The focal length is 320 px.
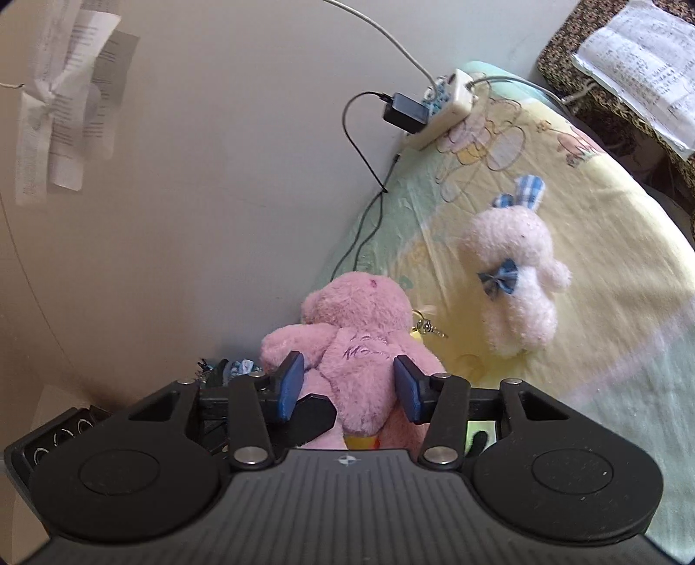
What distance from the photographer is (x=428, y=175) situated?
492 millimetres

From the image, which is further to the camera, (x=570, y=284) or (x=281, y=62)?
(x=281, y=62)

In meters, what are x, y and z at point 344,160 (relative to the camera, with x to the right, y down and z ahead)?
(-0.007, -0.258, 0.655)

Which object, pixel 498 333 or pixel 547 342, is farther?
pixel 498 333

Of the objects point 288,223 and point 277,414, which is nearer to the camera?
point 277,414

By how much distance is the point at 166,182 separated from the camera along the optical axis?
2.213 feet

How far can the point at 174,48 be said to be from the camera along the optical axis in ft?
1.462

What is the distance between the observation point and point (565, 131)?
0.246m

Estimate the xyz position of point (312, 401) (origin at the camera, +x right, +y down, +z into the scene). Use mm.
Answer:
(-13, 44, 115)

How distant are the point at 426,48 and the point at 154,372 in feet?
5.595

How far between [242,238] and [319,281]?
237 millimetres

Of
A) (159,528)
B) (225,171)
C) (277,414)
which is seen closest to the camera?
(159,528)

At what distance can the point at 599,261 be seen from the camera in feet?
0.608

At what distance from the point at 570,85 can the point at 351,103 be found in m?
0.415

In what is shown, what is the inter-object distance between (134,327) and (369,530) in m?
1.387

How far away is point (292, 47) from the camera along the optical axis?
476 mm

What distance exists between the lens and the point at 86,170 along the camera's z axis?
616mm

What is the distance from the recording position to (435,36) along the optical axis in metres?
0.452

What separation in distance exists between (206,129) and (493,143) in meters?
0.557

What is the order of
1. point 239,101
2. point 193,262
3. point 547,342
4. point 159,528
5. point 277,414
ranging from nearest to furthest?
1. point 159,528
2. point 277,414
3. point 547,342
4. point 239,101
5. point 193,262

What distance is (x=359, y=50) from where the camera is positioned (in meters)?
0.483

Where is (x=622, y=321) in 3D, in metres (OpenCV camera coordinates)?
(0.180, 0.025, 0.156)
